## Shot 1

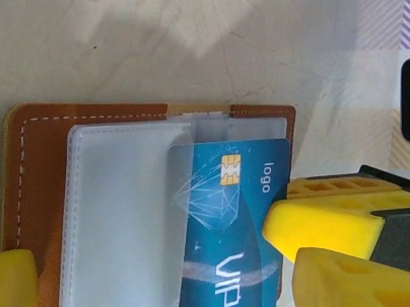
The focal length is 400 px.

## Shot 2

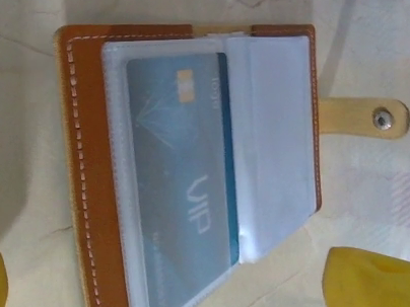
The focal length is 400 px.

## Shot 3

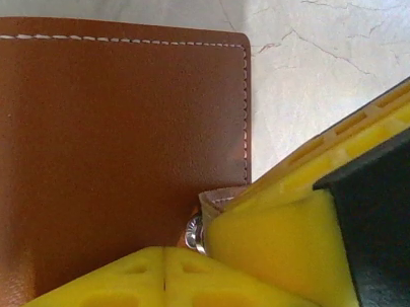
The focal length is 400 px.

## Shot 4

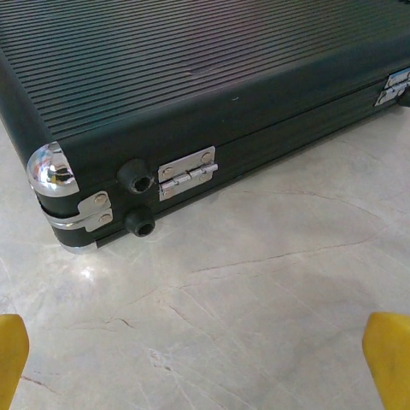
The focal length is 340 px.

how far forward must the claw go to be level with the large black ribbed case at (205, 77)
11 centimeters
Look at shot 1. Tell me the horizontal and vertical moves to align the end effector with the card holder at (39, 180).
Left by 3 centimeters and up by 2 centimeters
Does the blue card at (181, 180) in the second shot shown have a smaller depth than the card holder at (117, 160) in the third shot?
No
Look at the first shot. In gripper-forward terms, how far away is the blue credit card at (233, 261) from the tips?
4 centimeters
